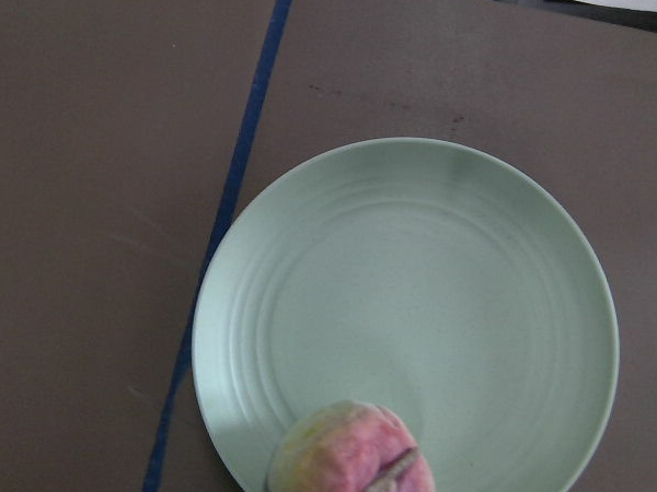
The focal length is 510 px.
Q: Give me the range from the camera to pixel (203, 303). Use centimetres. Number only.
A: 27.8
Q: what is distance of pixel (398, 12) to the camera
Use centimetres. Number only.
A: 32.3
Q: Under 50 cm from the camera, pixel (245, 332)? Answer yes or no.
A: yes
Q: What's the z-distance of pixel (283, 197) from the camera? Use centimetres. Number only.
A: 28.7
Q: How far does the camera sit from pixel (556, 295)? Use centimetres. Number only.
A: 28.8
